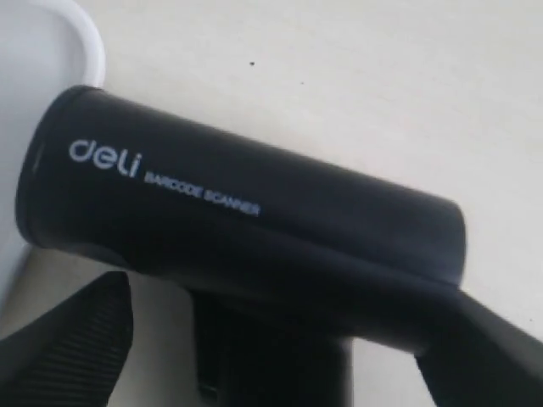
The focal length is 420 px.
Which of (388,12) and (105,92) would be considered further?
(388,12)

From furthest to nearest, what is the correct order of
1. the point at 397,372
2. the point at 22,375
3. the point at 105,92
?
the point at 397,372 → the point at 105,92 → the point at 22,375

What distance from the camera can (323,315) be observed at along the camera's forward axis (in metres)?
0.089

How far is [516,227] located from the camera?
0.148 metres

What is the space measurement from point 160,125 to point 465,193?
0.113 meters

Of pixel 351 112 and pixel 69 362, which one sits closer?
pixel 69 362

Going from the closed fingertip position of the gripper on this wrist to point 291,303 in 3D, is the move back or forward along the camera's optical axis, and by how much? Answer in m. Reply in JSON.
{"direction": "back", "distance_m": 0.031}

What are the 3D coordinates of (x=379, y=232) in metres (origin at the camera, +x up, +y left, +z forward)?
(-0.009, -0.022, 0.084)

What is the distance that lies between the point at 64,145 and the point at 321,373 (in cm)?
7.5

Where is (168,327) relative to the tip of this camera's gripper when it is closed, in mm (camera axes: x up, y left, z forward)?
(-15, 33, 19)

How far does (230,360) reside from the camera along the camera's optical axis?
0.335 feet

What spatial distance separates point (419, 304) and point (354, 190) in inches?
1.04

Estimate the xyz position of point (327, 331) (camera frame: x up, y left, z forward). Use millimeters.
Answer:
(-33, -13, 95)

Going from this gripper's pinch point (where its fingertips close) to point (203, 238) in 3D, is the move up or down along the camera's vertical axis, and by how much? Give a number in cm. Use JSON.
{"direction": "up", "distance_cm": 2.2}

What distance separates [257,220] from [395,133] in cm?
9.2

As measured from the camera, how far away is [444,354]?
99 mm

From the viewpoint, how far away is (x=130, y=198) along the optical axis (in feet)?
0.270

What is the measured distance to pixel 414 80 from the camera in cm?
16.0

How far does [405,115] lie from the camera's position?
0.157 m

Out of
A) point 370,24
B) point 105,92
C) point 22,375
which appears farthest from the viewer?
point 370,24

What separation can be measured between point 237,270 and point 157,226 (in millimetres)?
18

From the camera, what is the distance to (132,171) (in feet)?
0.270

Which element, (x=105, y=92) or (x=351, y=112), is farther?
(x=351, y=112)

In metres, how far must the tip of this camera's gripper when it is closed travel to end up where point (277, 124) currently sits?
0.066

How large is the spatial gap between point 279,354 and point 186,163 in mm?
50

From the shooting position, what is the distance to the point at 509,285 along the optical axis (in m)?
0.144

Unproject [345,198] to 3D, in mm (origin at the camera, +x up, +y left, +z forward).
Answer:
(-2, -15, 86)
